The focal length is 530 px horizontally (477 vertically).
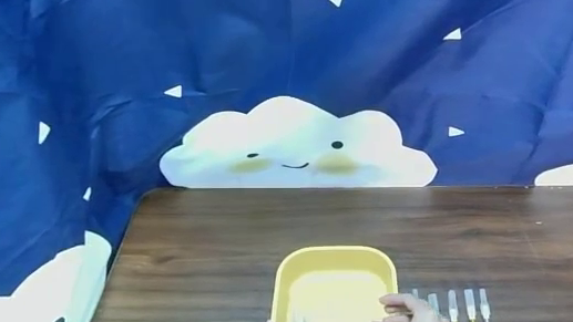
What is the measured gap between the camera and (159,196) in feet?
3.327

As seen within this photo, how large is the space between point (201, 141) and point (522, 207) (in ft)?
1.809

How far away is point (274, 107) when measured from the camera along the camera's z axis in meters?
0.799

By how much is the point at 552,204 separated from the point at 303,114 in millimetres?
462

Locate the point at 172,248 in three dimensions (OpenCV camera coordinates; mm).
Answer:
(-184, 159, 912)

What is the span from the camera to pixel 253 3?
2.168 ft

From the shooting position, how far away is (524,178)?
0.858 m

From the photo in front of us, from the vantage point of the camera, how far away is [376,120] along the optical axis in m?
0.804

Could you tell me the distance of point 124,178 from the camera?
90.1cm

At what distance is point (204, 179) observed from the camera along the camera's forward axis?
970 millimetres

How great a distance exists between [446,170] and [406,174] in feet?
0.226

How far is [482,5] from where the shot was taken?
0.619 metres

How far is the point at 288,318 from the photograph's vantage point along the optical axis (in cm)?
78.7

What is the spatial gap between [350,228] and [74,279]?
413 mm

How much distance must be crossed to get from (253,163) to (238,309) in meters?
0.258

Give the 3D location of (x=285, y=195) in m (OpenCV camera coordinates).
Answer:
(0.000, 0.072, 0.998)

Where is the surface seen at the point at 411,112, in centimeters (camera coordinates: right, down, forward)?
(18.8, -8.1, 78.2)

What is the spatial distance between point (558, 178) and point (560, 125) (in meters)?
0.183
